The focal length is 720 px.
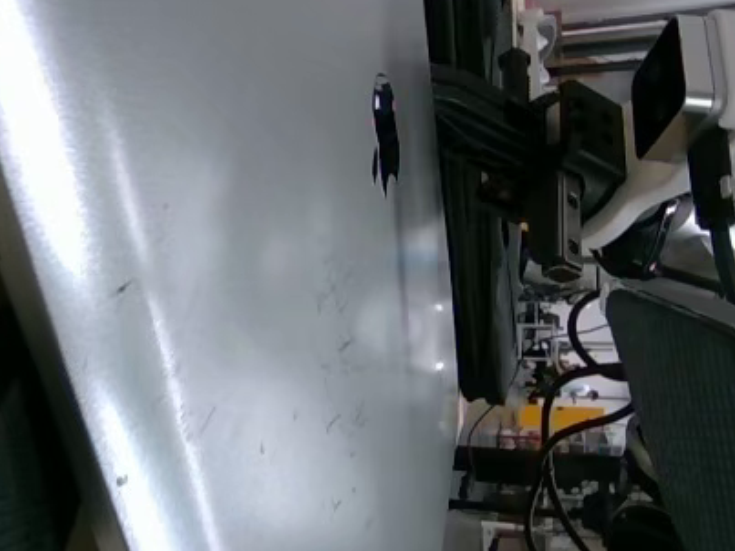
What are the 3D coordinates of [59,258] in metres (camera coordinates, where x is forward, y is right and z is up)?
(0.063, -0.028, 0.002)

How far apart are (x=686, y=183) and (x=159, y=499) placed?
0.892ft

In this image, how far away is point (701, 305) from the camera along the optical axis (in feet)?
0.29

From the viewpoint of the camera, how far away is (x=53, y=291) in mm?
62

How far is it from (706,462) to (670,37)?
23.4 cm

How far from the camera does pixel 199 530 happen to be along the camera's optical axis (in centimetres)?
8.4

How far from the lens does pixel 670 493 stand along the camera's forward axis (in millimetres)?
94

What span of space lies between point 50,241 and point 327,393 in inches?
3.02

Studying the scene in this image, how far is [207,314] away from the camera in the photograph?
0.08 m

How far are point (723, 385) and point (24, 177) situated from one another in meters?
0.07

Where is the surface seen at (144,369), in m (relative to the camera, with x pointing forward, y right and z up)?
(0.073, -0.023, -0.010)

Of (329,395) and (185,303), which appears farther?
(329,395)

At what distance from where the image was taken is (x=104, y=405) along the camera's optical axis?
0.07 m

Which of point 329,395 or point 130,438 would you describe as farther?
point 329,395

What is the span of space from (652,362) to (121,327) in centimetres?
6.7

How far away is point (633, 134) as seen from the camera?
0.996ft

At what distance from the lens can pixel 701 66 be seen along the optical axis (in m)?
0.26

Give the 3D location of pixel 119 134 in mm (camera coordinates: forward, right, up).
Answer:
(68, -25, 14)

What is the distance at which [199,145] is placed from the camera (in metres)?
0.08

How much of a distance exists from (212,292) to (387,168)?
116mm
